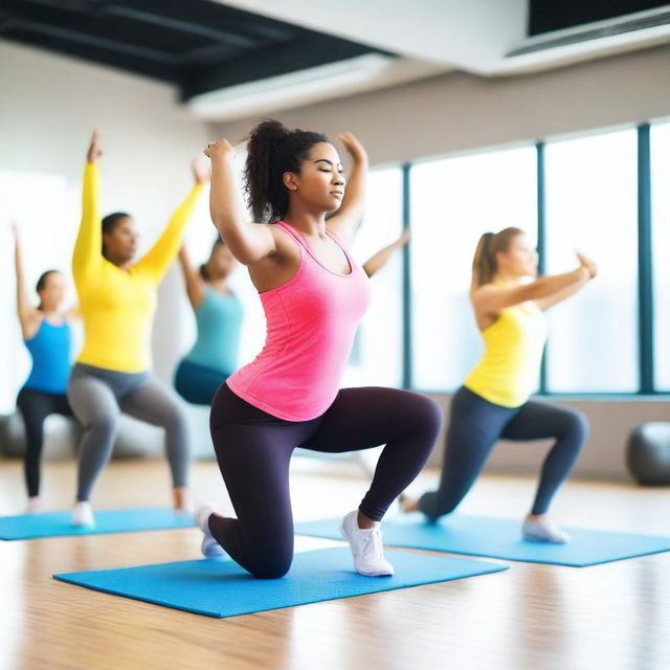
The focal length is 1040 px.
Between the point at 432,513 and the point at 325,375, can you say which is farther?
the point at 432,513

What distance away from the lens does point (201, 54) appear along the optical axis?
25.2 feet

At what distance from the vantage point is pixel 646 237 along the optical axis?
621 cm

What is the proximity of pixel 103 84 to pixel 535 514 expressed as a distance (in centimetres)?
542

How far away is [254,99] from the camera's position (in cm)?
756

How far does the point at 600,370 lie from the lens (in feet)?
21.3

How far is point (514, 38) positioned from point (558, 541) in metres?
3.65

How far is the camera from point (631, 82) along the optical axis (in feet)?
20.1

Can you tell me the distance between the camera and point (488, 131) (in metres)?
6.82

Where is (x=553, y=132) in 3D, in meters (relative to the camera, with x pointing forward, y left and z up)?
(6.52, -1.37, 1.27)

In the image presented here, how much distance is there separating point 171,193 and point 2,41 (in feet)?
5.48

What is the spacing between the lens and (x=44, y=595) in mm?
2715

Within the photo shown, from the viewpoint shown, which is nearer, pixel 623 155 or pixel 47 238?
pixel 623 155

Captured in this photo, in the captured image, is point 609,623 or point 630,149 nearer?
point 609,623

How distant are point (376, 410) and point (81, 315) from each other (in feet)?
7.16

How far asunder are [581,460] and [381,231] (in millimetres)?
2281

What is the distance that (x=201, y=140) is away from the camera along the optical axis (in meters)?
8.41

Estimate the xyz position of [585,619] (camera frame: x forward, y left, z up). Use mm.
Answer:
(2426, -584, -662)

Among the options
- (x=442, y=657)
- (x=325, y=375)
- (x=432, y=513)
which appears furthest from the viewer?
(x=432, y=513)

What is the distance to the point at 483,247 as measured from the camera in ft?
12.8

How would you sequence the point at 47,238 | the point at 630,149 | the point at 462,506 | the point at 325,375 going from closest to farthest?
the point at 325,375 → the point at 462,506 → the point at 630,149 → the point at 47,238

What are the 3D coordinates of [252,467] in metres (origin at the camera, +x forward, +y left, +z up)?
(2.72, 0.21, -0.35)

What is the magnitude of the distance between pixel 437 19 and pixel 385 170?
69.4 inches
